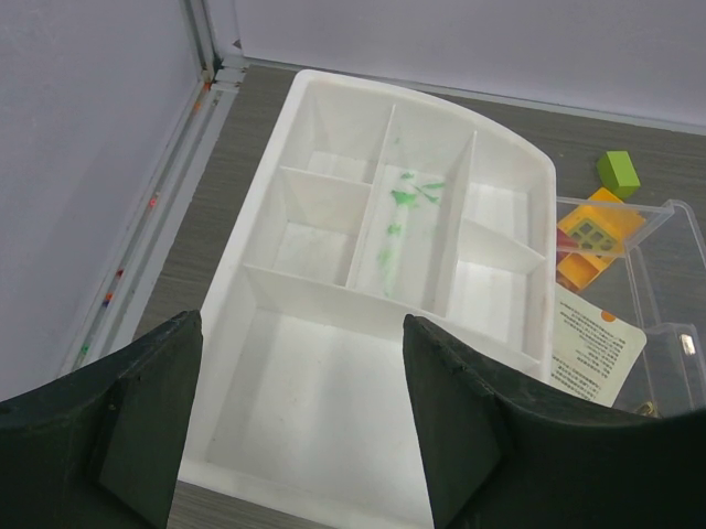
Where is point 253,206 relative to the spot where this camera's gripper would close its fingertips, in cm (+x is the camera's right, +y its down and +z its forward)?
(-3.4, -4.8, 8.6)

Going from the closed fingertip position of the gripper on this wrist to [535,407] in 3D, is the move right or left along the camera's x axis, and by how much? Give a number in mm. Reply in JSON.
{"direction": "right", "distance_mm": 45}

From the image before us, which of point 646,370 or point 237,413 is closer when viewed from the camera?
point 237,413

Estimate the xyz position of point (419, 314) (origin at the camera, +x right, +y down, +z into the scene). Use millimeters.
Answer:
(31, 24, 233)

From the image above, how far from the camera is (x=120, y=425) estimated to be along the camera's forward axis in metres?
0.081

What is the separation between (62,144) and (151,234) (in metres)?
0.155

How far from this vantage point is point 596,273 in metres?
0.470

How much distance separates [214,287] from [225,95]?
0.508m

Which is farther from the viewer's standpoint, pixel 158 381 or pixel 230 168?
pixel 230 168

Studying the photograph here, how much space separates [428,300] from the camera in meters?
0.276

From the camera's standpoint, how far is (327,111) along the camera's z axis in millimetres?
297

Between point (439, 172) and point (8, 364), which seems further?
point (8, 364)

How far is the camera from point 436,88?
66.6cm

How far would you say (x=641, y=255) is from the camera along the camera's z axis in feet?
1.235

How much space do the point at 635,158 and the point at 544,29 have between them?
19.4 cm

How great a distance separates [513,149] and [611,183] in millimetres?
341

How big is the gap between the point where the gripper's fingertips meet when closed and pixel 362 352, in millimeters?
120

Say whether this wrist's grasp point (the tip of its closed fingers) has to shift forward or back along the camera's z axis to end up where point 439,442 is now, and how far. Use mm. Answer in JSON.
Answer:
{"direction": "back", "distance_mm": 38}

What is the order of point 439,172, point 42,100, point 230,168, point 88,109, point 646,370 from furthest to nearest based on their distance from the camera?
point 230,168 → point 88,109 → point 42,100 → point 646,370 → point 439,172

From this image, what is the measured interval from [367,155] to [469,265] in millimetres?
97

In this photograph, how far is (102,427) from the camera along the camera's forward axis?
0.241ft

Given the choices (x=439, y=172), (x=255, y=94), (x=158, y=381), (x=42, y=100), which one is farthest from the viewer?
(x=255, y=94)

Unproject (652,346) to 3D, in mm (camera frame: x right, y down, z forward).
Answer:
(209, 58, 352)

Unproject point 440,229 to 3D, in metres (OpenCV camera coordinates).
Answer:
(0.053, -0.021, 0.297)

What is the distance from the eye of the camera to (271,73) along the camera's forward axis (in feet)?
2.148

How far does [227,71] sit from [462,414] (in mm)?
696

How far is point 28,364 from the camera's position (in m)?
0.438
